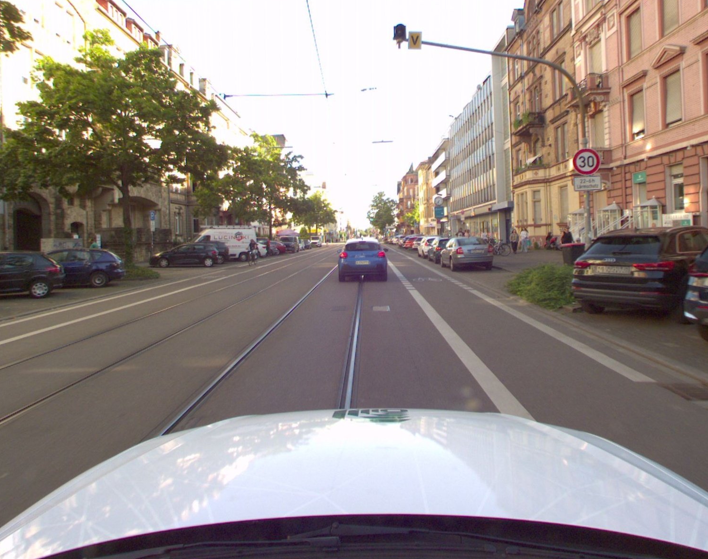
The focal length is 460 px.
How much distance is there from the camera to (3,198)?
2000 cm

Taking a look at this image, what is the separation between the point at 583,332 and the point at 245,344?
5.32m

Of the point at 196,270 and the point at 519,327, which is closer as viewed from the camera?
the point at 519,327

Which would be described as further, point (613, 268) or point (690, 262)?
point (613, 268)

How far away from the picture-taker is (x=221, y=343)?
7.06 meters

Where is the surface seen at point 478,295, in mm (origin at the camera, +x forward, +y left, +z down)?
(11949, -3229, 389)

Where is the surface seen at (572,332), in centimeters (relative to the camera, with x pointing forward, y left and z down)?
(746, -352, 82)

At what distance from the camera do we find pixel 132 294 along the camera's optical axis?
1537cm

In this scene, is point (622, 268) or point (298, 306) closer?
point (622, 268)

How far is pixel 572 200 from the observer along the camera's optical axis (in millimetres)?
27126

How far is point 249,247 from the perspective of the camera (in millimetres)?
34332

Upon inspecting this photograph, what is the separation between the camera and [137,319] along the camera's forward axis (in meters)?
9.58

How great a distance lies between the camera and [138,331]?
27.6 feet

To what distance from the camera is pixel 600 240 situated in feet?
27.5

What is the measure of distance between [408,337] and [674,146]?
1704 cm

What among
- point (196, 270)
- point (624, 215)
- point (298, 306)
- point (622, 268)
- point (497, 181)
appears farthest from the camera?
point (497, 181)

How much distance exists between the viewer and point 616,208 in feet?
70.3

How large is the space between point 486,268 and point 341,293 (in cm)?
952

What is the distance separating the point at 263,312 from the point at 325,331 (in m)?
2.61

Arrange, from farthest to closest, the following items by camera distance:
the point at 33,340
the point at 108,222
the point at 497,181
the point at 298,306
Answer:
1. the point at 497,181
2. the point at 108,222
3. the point at 298,306
4. the point at 33,340

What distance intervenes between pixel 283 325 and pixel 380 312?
2075mm

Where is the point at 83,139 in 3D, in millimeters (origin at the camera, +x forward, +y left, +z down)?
(19880, 11782, -6070)

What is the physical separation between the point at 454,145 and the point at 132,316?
192ft
